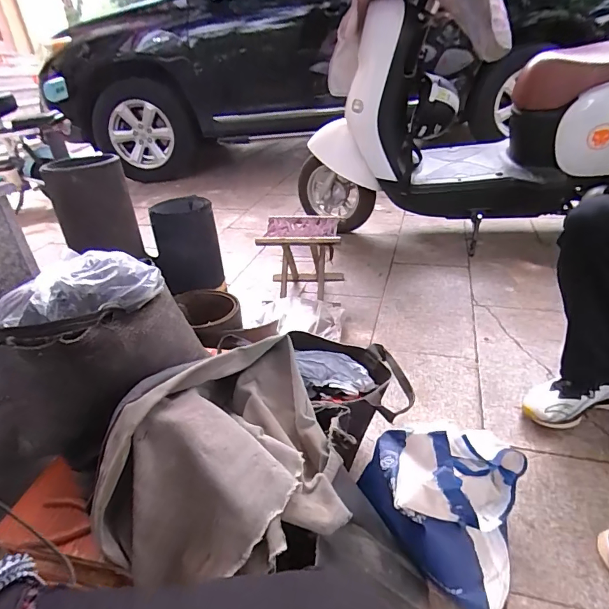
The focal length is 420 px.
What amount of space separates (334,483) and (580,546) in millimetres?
452

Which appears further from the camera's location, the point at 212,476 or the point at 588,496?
the point at 588,496

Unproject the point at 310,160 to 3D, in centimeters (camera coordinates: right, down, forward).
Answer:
(2.7, -64.1, 185.9)

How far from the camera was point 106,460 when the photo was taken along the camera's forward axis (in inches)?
20.57

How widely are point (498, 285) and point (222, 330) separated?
2.999ft

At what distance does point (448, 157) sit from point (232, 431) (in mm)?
1531

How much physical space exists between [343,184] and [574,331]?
3.949 feet

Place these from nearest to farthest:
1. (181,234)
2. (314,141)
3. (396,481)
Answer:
1. (396,481)
2. (181,234)
3. (314,141)

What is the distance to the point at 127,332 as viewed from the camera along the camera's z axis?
59.3cm

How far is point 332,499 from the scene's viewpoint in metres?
0.516

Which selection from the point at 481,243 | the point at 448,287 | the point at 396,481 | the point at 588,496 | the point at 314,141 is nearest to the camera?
the point at 396,481

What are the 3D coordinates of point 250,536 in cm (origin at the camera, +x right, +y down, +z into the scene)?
(-6.2, 26.5, 47.7)

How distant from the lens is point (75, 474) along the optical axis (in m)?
0.582

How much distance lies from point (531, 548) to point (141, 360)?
2.246ft

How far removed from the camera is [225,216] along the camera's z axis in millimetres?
2284

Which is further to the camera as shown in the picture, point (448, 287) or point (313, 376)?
point (448, 287)

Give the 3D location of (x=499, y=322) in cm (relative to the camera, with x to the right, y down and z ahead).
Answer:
(55.7, 5.0, 119.2)

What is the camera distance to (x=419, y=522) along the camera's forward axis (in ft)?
1.787

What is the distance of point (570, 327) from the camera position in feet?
2.680

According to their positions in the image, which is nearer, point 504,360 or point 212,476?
point 212,476

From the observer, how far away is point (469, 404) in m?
0.943

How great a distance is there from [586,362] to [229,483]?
742 millimetres

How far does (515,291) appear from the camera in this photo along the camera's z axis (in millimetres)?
1300
